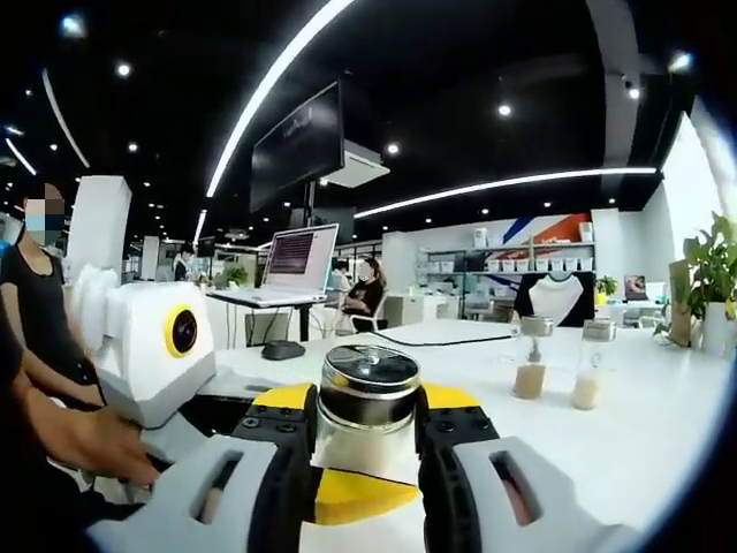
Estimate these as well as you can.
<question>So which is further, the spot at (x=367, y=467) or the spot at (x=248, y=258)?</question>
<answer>The spot at (x=248, y=258).</answer>
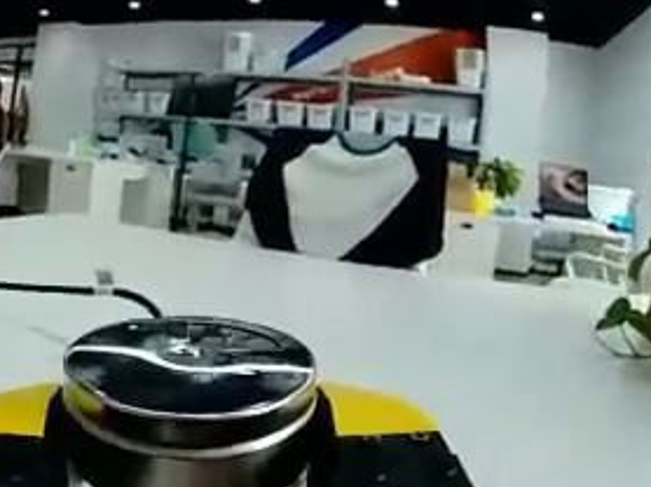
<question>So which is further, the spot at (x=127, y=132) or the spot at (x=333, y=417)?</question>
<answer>The spot at (x=127, y=132).</answer>
